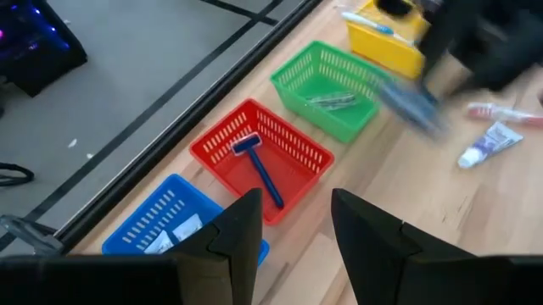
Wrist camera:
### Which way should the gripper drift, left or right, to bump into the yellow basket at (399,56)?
right

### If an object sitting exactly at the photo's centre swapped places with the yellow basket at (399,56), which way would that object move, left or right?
right

